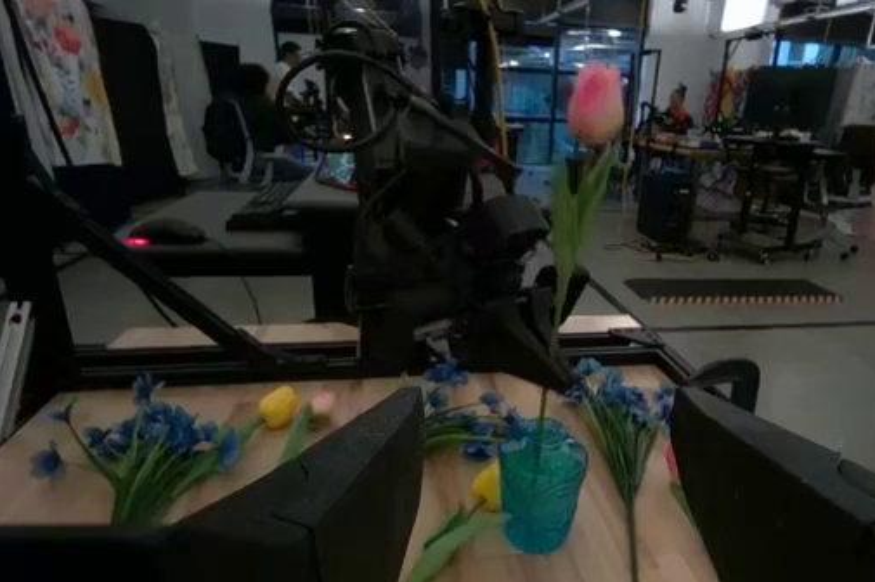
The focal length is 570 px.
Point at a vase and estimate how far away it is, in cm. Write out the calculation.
Pixel: (543, 475)
Edges: (543, 425), (543, 553)
Span in pixels = 553 − 425 = 128 px
True span ≈ 9.8 cm
Depth = focal length × true span ÷ span in pixels = 570 × 9.8 ÷ 128 = 43.6 cm
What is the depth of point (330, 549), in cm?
6.1
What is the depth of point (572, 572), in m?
0.419
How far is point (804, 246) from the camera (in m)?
4.420
